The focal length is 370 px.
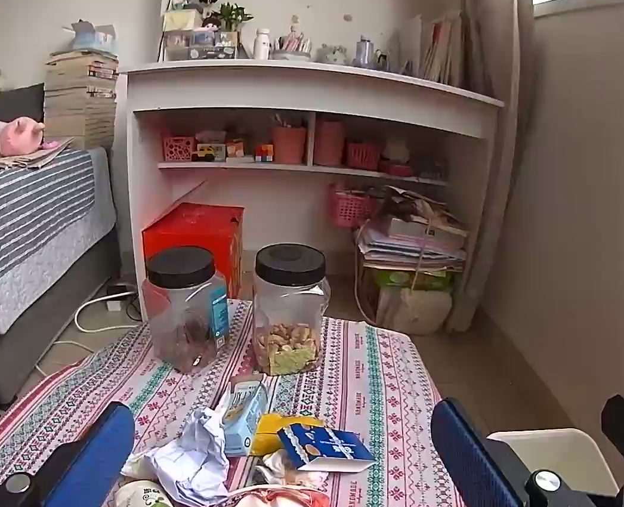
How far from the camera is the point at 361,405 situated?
1.494ft

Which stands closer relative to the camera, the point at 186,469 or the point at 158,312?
the point at 186,469

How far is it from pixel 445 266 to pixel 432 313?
152mm

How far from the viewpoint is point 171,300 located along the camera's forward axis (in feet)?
1.472

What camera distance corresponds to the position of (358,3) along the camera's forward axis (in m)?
1.134

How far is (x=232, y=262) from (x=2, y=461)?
882 mm

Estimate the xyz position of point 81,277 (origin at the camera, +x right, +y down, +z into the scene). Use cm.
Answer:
(-71.7, 5.4, 98.4)

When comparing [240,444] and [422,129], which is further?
[422,129]

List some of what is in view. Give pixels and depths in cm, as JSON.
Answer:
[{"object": "patterned tablecloth", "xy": [398, 505], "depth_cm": 31.5}, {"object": "crumpled white paper", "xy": [195, 457], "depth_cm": 29.4}, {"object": "blue carton", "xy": [327, 448], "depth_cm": 34.4}, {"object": "pale milk carton", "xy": [246, 413], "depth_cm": 36.8}]

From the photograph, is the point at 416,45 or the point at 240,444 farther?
the point at 416,45

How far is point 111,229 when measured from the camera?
120.0 centimetres

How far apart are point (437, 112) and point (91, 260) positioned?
3.728ft

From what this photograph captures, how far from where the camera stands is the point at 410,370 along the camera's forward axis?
542mm

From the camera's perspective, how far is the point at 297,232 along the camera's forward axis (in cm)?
142.8

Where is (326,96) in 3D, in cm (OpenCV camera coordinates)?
(4.0, -39.2, 85.5)

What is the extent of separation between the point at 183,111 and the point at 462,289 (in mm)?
1078

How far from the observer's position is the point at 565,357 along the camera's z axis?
0.734m

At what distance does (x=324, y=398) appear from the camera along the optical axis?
1.535 ft
